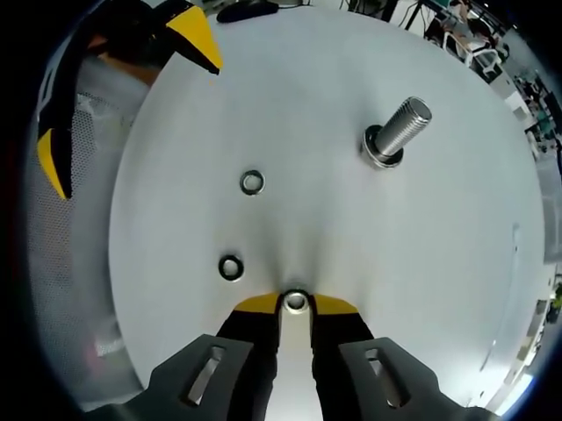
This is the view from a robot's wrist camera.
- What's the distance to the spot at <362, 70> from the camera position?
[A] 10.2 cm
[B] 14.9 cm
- B
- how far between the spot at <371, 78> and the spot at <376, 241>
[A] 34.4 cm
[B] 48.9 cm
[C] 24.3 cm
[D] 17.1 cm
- D
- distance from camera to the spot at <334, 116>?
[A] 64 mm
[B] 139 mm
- B
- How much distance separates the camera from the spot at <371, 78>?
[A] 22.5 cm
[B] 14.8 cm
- B
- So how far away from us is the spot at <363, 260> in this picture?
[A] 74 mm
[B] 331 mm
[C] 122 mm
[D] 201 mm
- C
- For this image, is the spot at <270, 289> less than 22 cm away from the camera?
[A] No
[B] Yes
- B
